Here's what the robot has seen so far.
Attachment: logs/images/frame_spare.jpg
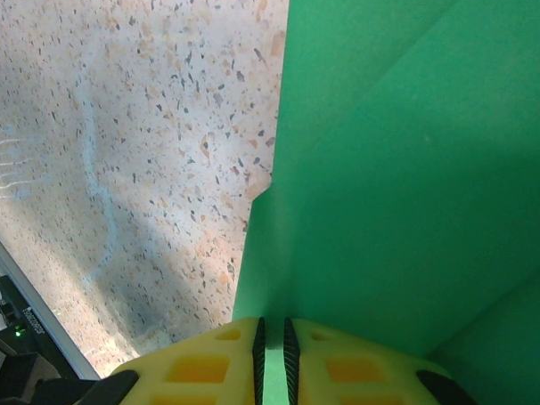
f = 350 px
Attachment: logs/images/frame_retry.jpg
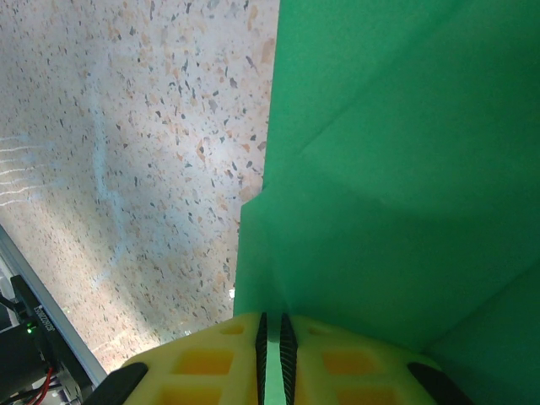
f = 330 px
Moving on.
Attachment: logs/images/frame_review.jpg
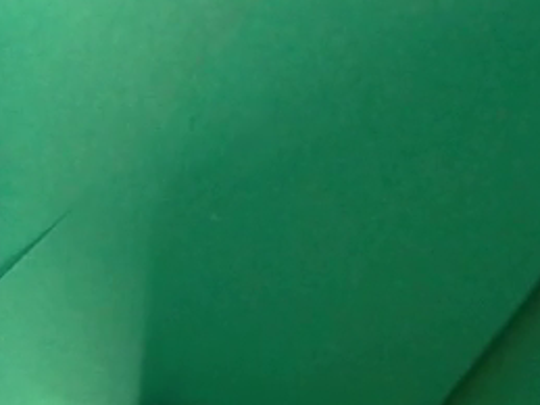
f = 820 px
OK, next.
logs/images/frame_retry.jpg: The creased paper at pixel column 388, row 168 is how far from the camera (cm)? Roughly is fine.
6 cm
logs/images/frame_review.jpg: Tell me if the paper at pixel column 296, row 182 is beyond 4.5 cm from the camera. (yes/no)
yes
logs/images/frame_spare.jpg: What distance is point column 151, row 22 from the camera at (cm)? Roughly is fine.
10 cm
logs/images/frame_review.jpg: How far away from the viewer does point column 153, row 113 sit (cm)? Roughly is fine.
8 cm
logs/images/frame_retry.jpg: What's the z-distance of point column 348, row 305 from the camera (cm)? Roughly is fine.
7 cm
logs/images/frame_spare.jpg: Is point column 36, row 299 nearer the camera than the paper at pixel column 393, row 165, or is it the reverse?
the paper at pixel column 393, row 165
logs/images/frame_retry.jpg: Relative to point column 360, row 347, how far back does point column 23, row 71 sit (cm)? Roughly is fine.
12 cm
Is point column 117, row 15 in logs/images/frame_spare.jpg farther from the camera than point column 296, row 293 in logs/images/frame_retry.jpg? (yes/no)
yes
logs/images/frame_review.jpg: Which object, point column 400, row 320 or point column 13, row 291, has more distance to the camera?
point column 13, row 291
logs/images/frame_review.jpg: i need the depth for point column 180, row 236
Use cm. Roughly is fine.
8 cm
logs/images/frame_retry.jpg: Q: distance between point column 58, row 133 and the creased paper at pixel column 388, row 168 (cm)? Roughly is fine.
18 cm
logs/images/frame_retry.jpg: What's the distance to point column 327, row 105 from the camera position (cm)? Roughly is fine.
7 cm
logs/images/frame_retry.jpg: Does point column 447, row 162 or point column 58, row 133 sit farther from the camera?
point column 58, row 133
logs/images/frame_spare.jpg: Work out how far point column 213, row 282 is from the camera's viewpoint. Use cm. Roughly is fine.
12 cm
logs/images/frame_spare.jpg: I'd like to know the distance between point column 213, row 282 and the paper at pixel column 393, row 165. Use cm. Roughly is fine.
8 cm
